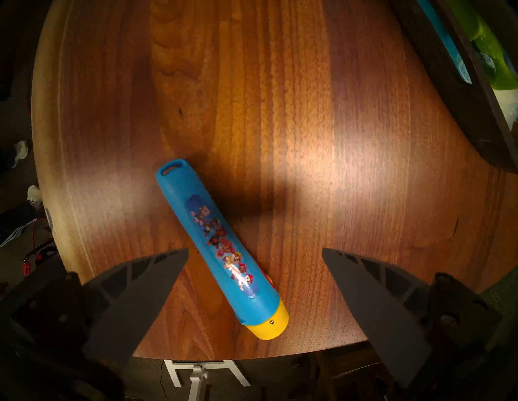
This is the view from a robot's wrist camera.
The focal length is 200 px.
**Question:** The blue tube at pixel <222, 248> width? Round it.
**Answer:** 3cm

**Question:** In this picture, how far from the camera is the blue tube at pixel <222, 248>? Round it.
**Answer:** 13cm

